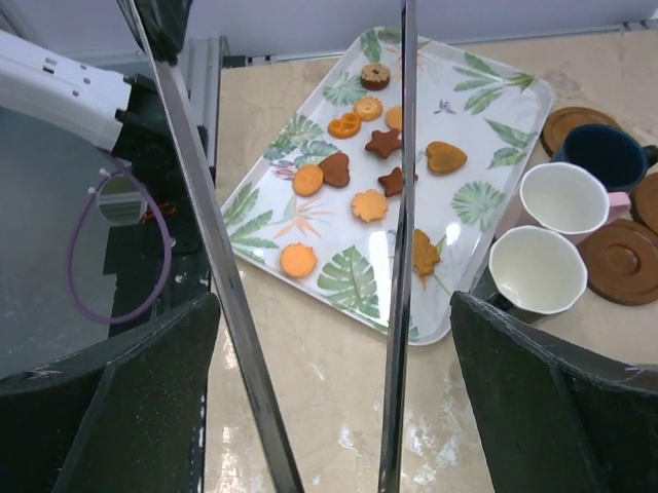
Query: What is the Euclidean distance from the gripper fingertips to the pinkish-white cup located at 560,199?
(1) 16 cm
(2) 35 cm
Result: 2
